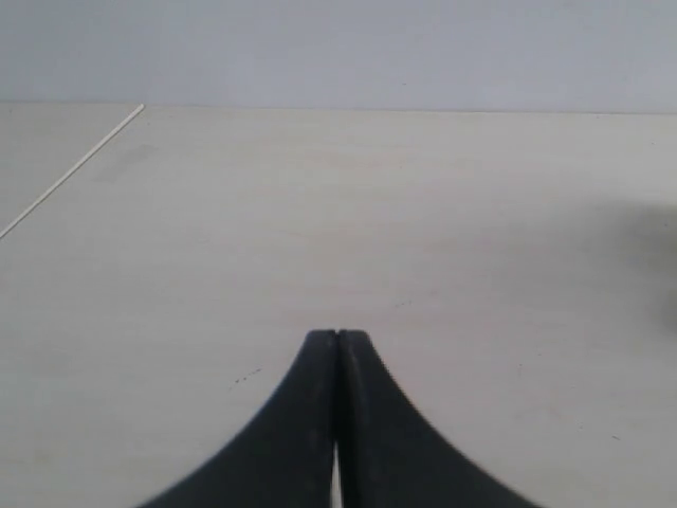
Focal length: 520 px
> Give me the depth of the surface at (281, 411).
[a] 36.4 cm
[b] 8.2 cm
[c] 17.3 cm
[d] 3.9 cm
[b]
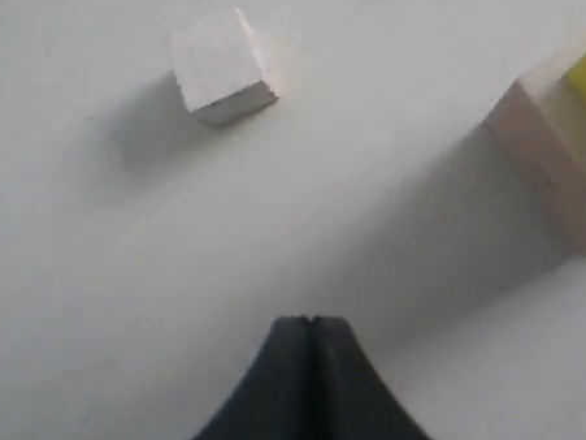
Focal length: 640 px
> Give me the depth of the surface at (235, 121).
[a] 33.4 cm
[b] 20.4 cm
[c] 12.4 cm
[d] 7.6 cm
[a]
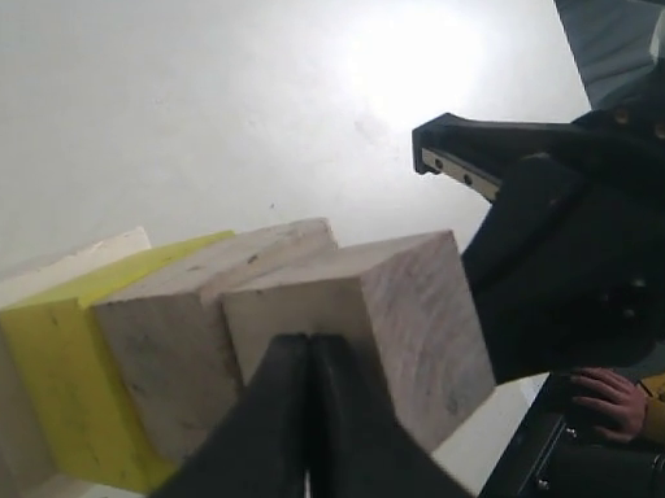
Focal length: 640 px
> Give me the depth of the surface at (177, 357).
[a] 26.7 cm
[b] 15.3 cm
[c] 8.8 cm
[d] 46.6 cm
[b]
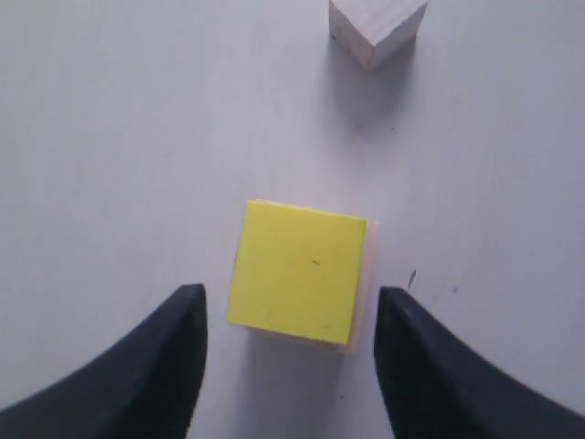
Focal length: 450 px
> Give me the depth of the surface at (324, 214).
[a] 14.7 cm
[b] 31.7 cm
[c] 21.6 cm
[c]
